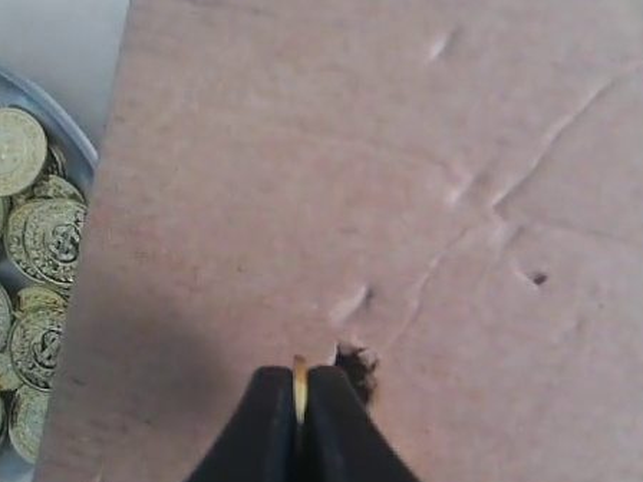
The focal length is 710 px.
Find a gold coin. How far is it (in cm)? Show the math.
Position in the image: (5, 144)
Edges: (4, 108), (4, 195)
Size in pixels = 195 − 108 = 87 px
Real size ≈ 3.4 cm
Distance = focal length × real size / size in pixels = 710 × 3.4 / 87 = 27.7 cm
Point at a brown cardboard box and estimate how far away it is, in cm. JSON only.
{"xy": [471, 168], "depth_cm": 13.6}
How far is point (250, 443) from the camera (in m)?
0.089
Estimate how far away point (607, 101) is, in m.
0.130
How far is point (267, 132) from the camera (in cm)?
14.5
